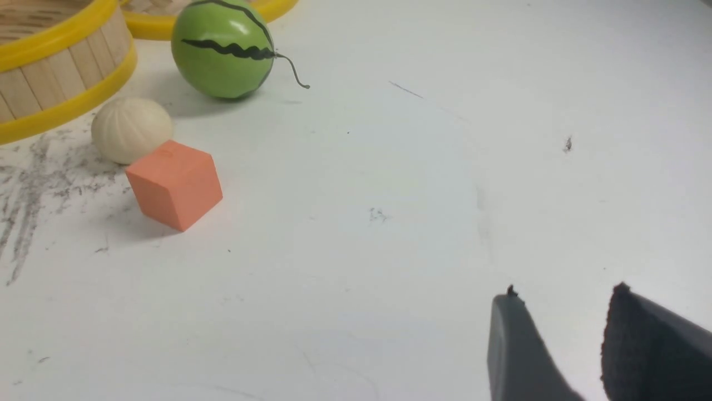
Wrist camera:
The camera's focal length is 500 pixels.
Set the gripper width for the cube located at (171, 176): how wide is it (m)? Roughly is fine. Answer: 0.05
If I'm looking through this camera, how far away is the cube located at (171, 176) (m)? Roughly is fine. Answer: 0.28
